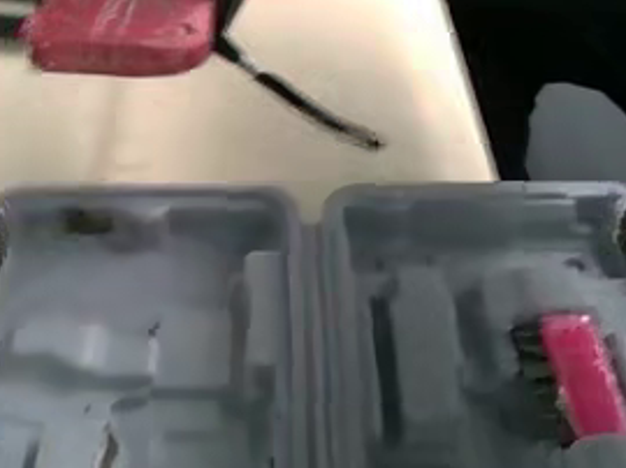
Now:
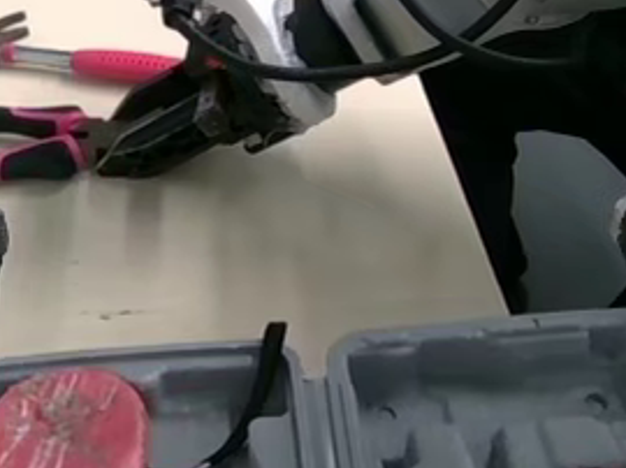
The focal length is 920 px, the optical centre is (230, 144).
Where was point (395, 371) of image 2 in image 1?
[387, 224]
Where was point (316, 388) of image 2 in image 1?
[310, 231]
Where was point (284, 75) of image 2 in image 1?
moved
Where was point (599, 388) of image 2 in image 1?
[579, 253]
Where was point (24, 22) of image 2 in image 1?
out of view
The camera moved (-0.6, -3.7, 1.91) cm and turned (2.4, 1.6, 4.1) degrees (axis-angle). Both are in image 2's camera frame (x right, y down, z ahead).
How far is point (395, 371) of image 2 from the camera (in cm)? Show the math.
Match in image 1: (387, 224)
Lens distortion: small
Without the rotation = (387, 224) rotated by (-2.4, -1.6, -4.1) degrees = (368, 252)
Parallax in y = 252 - 371 = -119 px
Pixels from centre = 252 - 144 = 108 px
Depth = (focal length × move down - pixels from centre × move ahead) / parallax = (920 × (-3.7) - 108 × 1.91) / (-119) = (-3404 - 206.28) / (-119) = -3610.28 / (-119) = 30.3 cm
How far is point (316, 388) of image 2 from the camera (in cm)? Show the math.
Match in image 1: (310, 231)
Lens distortion: small
Without the rotation = (310, 231) rotated by (-2.4, -1.6, -4.1) degrees = (292, 265)
Parallax in y = 265 - 388 = -123 px
Pixels from centre = 265 - 144 = 121 px
Depth = (focal length × move down - pixels from centre × move ahead) / parallax = (920 × (-3.7) - 121 × 1.91) / (-123) = (-3404 - 231.11) / (-123) = -3635.11 / (-123) = 29.6 cm
